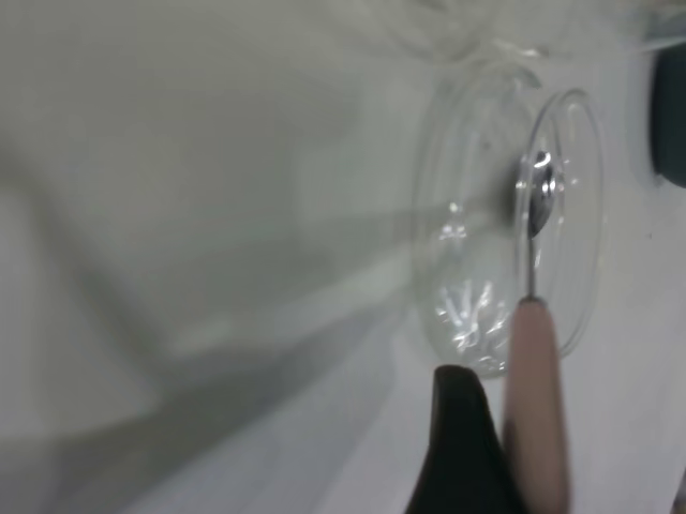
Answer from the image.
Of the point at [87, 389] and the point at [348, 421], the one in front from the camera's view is the point at [87, 389].
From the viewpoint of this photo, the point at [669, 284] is 475 mm away.
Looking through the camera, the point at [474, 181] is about 204 mm away.
